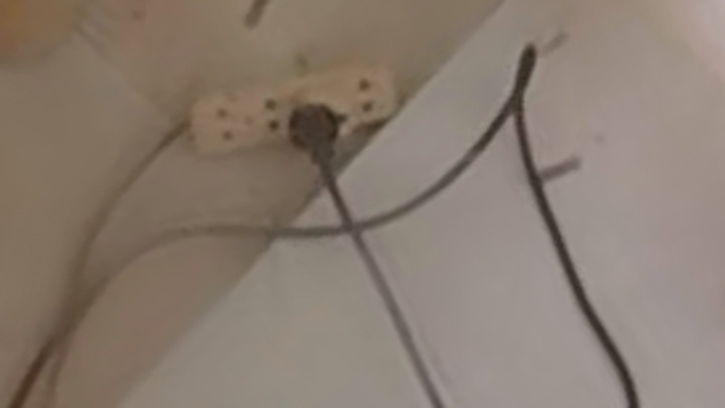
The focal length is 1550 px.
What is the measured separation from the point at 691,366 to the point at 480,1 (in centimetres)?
31.6

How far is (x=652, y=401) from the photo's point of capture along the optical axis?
1.08 m

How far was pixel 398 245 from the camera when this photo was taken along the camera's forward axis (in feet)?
3.61

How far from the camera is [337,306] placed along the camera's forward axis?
3.642ft

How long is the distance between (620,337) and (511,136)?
16.3 cm

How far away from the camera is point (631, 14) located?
1.17 meters

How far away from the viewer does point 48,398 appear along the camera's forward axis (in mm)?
1068

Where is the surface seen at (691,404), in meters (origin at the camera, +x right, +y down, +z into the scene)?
(0.229, 0.139, 1.079)

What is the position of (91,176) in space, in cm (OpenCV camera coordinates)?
(-19.9, -2.1, 114.4)

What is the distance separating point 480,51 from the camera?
1143 millimetres

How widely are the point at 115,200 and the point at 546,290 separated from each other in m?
0.32

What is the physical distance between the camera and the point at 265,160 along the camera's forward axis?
115.1 cm

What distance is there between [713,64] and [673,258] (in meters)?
0.15

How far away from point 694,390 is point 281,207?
323 mm

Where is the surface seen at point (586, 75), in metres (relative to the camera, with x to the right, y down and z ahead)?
(0.167, -0.095, 1.146)

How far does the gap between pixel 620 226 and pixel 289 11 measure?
30.0 centimetres

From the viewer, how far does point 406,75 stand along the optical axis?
1.17m

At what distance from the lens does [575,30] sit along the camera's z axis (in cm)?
116.2
